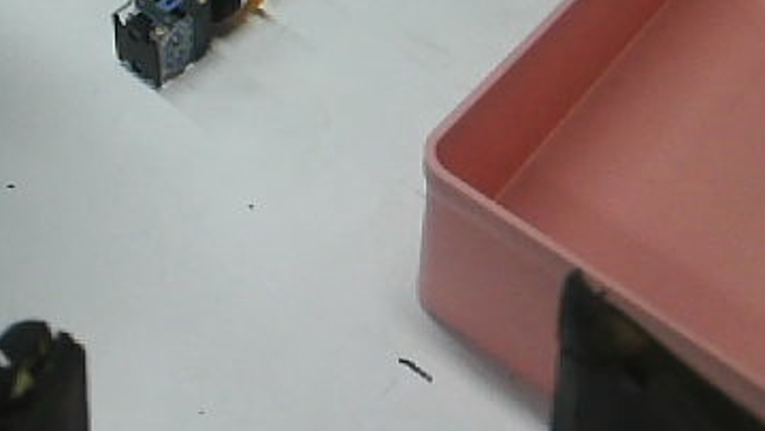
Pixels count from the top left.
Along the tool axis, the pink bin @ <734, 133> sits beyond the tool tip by 37.1 cm.
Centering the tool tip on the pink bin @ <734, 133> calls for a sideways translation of 20.4 cm right.
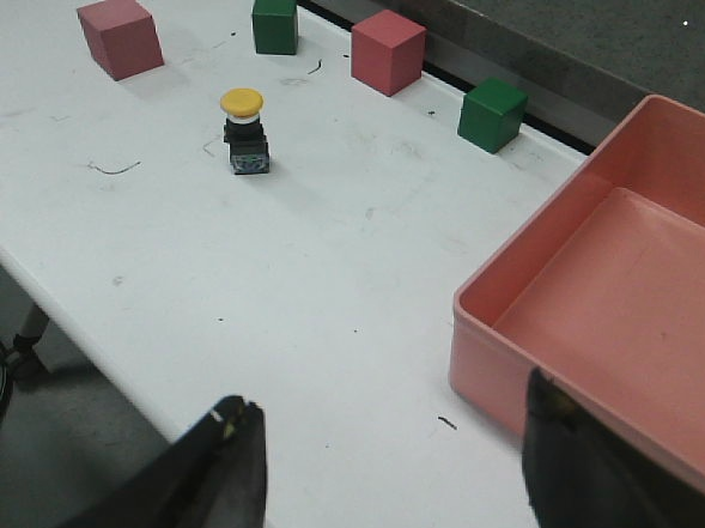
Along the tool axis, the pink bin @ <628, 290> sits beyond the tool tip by 37.3 cm.
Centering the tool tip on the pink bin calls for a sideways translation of 20.7 cm right.
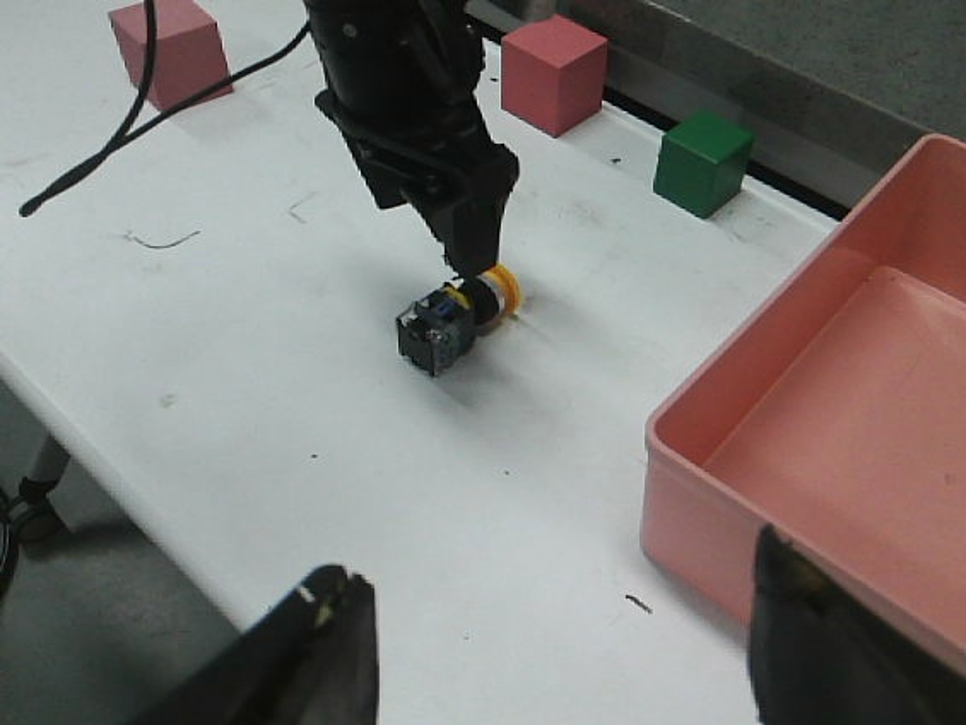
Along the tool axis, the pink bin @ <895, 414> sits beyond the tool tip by 37.0 cm.
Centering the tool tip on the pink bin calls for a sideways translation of 20.4 cm right.
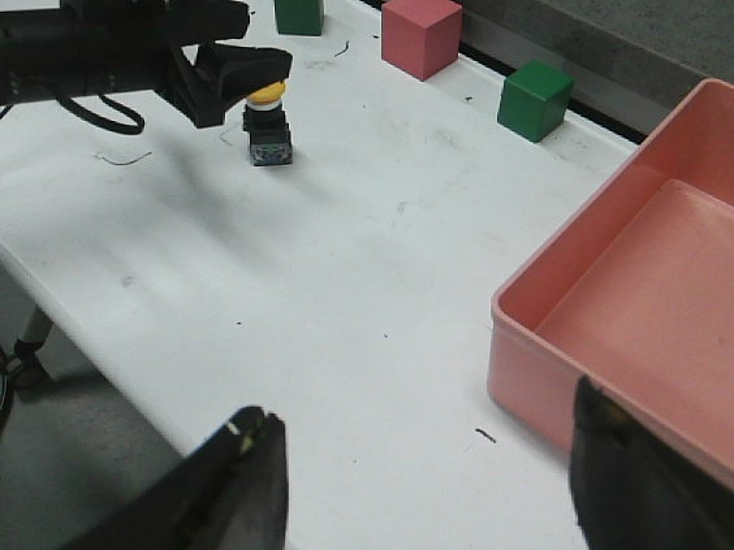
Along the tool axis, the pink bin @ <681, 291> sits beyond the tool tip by 37.1 cm.
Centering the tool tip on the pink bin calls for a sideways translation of 20.5 cm right.
